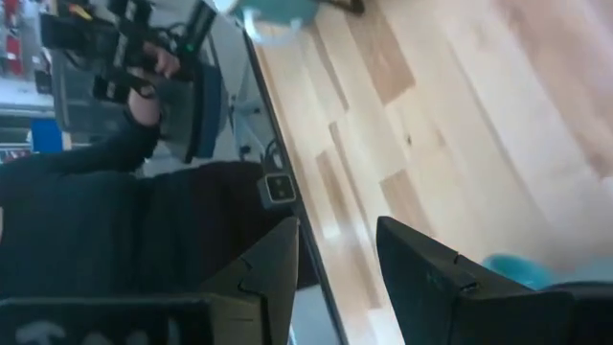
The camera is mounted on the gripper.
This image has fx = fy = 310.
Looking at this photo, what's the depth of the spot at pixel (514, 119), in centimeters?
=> About 25.4 cm
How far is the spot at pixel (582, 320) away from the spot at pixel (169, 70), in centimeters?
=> About 73.5 cm
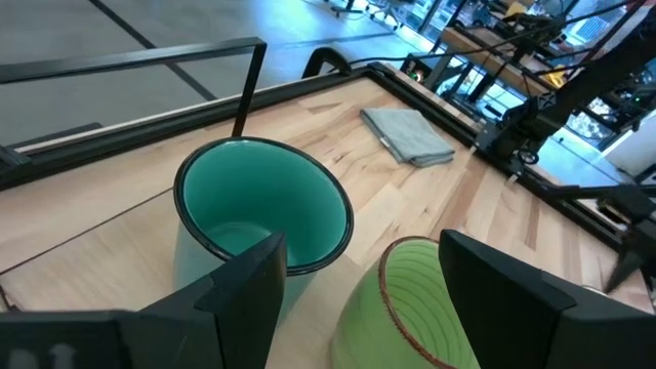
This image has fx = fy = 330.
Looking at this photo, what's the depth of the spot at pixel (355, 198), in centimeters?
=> About 47.3 cm
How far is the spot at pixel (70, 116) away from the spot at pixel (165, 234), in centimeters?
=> About 154.9 cm
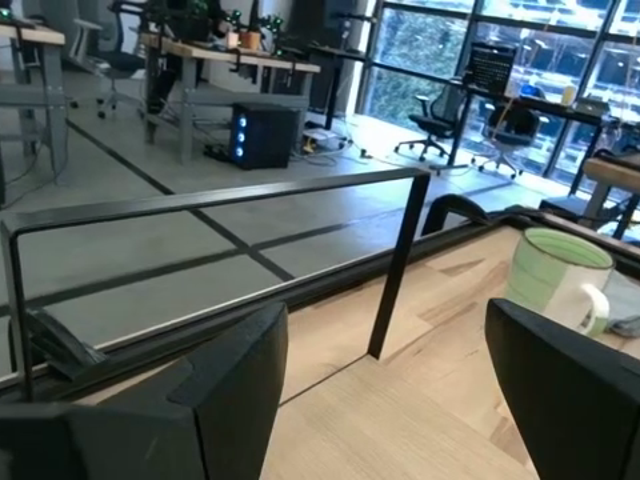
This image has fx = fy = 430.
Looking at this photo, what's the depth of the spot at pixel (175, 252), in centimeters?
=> About 216.4 cm
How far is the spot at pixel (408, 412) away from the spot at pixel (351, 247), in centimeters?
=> About 228.5 cm
